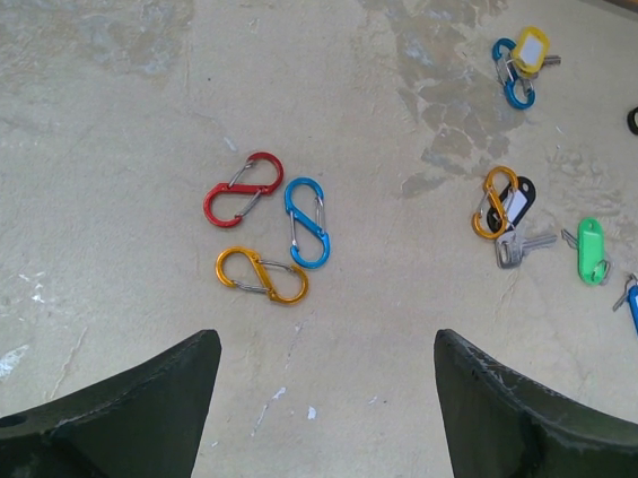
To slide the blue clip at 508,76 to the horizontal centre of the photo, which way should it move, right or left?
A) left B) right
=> A
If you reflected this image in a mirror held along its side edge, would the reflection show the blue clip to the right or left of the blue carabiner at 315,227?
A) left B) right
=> A
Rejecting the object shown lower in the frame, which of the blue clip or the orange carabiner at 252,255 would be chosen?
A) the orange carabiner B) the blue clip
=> B
